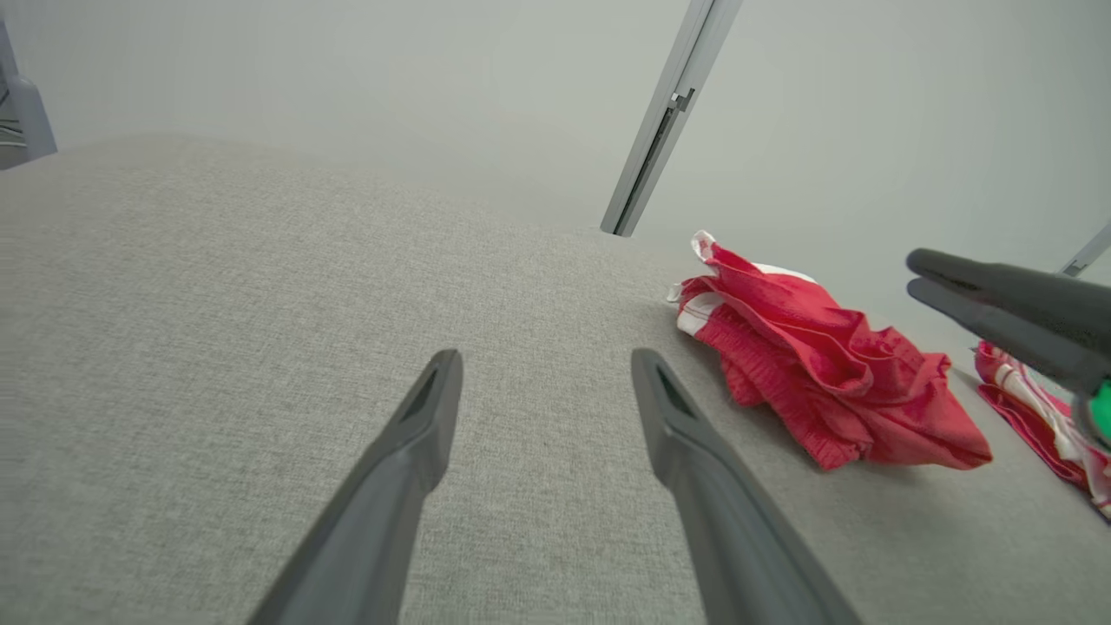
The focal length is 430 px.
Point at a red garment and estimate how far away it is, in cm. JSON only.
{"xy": [854, 389], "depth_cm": 20.7}
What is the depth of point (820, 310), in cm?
24.5
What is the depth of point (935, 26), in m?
0.618
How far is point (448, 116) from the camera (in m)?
0.689
